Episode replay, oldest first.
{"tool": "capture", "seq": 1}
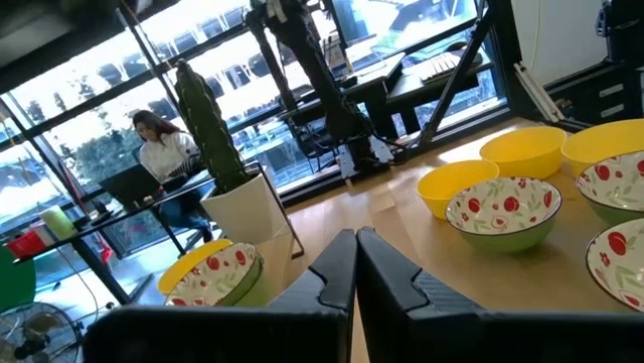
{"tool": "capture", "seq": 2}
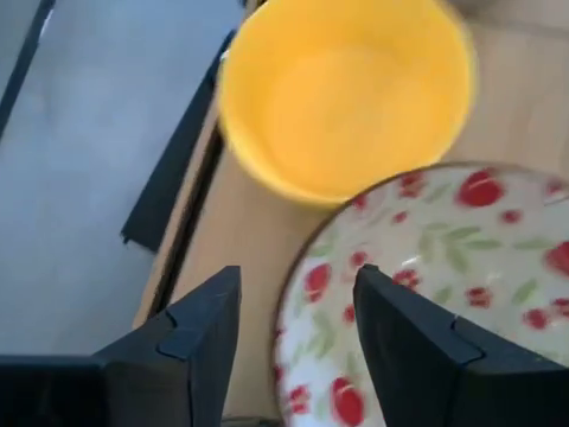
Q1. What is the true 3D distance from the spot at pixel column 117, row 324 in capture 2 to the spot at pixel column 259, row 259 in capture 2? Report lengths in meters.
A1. Around 1.10m

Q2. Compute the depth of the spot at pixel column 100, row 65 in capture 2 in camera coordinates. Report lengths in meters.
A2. Around 1.36m

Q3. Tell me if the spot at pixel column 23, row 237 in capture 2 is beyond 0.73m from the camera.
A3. Yep

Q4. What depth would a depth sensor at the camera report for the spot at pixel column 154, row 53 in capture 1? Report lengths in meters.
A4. Around 3.01m

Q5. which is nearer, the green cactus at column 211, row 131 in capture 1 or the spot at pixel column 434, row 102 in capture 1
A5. The green cactus at column 211, row 131 in capture 1

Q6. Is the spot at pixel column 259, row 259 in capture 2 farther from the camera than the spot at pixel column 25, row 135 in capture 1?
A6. Nope

